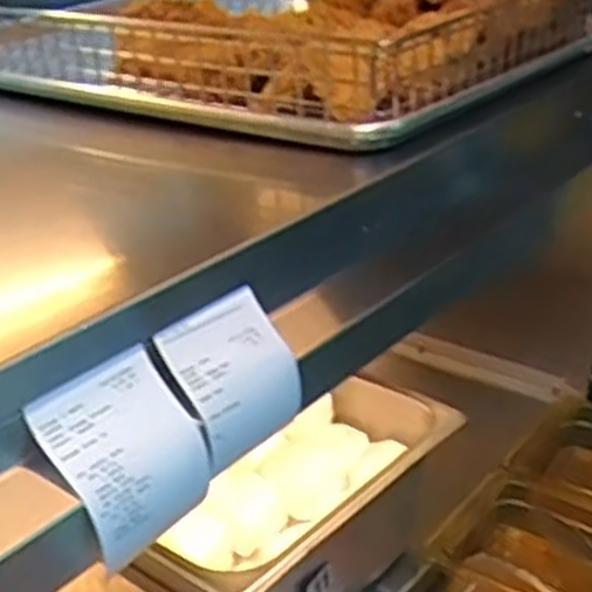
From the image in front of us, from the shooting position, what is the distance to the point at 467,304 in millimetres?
1134

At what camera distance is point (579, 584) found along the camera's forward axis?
2.961 feet

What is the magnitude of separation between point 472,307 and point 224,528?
0.502 m

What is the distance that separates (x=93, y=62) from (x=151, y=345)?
1.434 ft

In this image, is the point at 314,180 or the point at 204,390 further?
the point at 314,180

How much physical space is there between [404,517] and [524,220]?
13.96 inches

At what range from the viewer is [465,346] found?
1197 mm

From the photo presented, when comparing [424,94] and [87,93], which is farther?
[87,93]

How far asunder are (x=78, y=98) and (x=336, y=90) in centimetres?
27.8

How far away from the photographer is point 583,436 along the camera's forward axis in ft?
3.577

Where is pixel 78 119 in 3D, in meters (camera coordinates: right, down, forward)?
(-0.208, -0.168, 0.877)

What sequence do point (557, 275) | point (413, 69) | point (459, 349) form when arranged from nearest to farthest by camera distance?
point (413, 69)
point (557, 275)
point (459, 349)

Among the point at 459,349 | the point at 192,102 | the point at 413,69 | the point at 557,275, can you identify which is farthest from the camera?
the point at 459,349

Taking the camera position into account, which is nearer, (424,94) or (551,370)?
(424,94)

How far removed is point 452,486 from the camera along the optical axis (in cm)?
131.3

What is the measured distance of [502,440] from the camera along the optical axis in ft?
4.074

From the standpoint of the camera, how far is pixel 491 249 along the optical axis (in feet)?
3.473

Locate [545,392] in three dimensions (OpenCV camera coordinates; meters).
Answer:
(0.313, 0.122, 1.164)

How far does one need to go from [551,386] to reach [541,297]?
0.129 meters

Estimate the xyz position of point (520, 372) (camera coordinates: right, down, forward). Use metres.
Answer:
(0.282, 0.097, 1.170)

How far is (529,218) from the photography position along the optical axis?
1.021 meters

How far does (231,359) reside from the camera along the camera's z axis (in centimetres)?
50.7

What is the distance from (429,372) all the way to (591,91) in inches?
17.69
